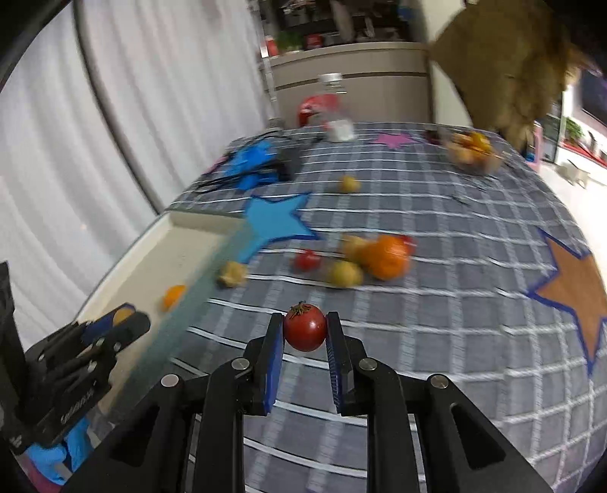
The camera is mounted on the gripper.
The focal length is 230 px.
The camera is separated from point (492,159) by 0.260 m.
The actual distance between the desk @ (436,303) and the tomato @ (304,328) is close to 0.133 m.
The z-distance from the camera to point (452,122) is 1.053 m.
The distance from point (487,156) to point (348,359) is 0.387 m.
